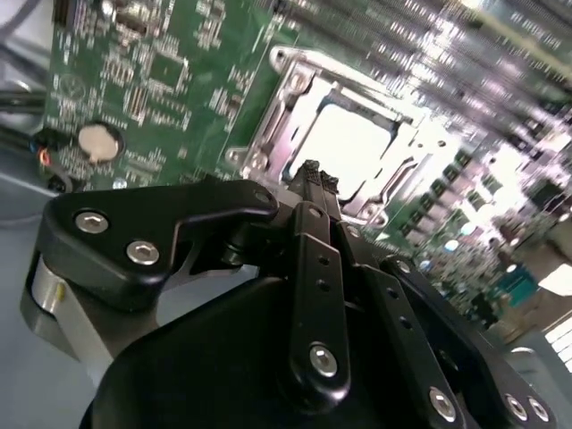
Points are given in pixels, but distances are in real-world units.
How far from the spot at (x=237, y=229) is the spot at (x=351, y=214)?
roughly 11.2 cm
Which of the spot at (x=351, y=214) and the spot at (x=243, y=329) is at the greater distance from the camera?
the spot at (x=351, y=214)
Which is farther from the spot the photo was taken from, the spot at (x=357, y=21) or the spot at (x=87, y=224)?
the spot at (x=357, y=21)
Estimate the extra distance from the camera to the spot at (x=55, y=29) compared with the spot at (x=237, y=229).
roughly 5.4 cm
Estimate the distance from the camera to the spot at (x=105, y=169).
roughly 19.7 cm
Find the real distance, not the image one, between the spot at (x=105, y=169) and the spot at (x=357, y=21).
roughly 15.1 cm
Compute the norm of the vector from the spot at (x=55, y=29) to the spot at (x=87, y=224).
roughly 13.6 cm
